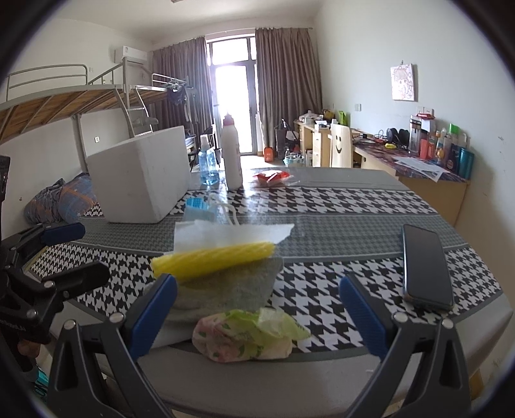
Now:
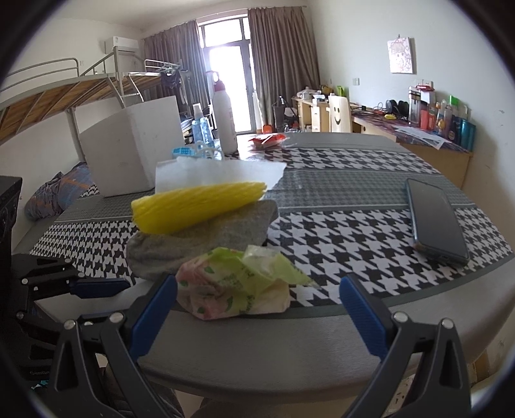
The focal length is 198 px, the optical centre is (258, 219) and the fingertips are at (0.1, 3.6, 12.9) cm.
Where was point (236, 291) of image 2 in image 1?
[249, 343]
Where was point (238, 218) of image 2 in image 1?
[249, 275]
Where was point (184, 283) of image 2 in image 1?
[203, 333]
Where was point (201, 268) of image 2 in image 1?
[220, 325]
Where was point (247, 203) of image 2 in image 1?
[257, 259]
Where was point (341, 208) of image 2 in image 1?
[339, 258]
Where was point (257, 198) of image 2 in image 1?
[266, 256]
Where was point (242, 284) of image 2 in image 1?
[254, 339]
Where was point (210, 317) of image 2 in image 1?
[224, 360]
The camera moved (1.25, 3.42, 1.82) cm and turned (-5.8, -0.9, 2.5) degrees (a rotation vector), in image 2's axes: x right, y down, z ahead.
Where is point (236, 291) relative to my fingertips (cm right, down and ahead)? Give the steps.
In image 1: (249, 343)
Lens distortion: too large to triangulate
Depth: about 11.7 cm
Right of the camera: about -1.3 cm
Down from the camera: about 4.5 cm
Offset = (right, down, depth) - fingertips = (-1.3, 4.5, 11.7) - (0.1, 3.6, 12.9) = (-1.4, 0.9, -1.2) cm
If I closed now, would that point be between the fingertips? yes
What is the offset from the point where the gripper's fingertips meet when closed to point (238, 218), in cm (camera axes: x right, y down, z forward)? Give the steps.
In image 1: (249, 275)
Lens distortion: small
Corrected for the turn = (249, 275) rotated by (5.8, 0.9, -2.5) degrees = (254, 254)
Disparity in y = 254 - 218 = 36 px
Pixels from centre = 254 - 219 = 35 px
Depth = (focal length * move down - pixels from centre * move ahead) / disparity = (198 * 3.42 - 35 * 1.82) / 36 = (677.16 - 63.7) / 36 = 613.46 / 36 = 17.0 cm
Right of the camera = (x - centre x) * depth / focal length = (238 - 258) * 17.0 / 198 = -1.7 cm
Down from the camera = (y - centre y) * depth / focal length = (218 - 219) * 17.0 / 198 = -0.1 cm
Offset = (right, down, depth) - fingertips = (-1.7, -0.1, 17.0) - (0.1, 3.6, 12.9) = (-1.8, -3.7, 4.1) cm
If I closed now, would that point be between the fingertips? no
